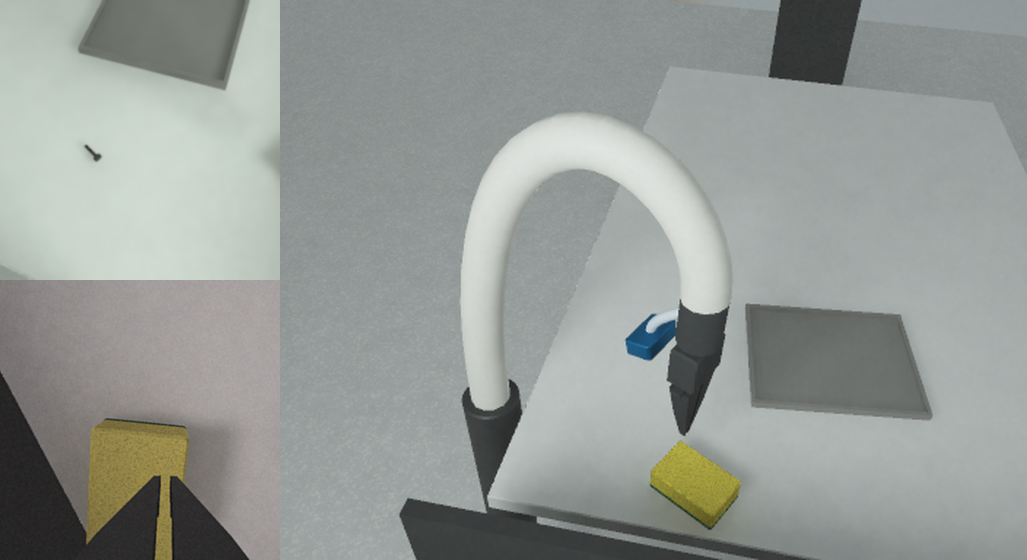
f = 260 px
Need to know if the surface at (39, 384) is further from the camera than the sponge at (131, 468).
Yes.
How far is the surface at (109, 312) from me, looking through this camera? Tell me briefly.
The surface at (109, 312) sits 210 mm from the camera.
Which one's nearer, the surface at (201, 318) or the surface at (16, 450)? Use a full sentence.
Weighing the surface at (201, 318) against the surface at (16, 450) for camera distance, the nearer is the surface at (201, 318).
Can you see whether the surface at (100, 492) or the surface at (34, 403) is farther from the camera? Use a full sentence.
Of the surface at (100, 492) and the surface at (34, 403), the one with the larger depth is the surface at (34, 403).
Report the depth value at the surface at (139, 425). Tell me briefly.
The surface at (139, 425) sits 207 mm from the camera.
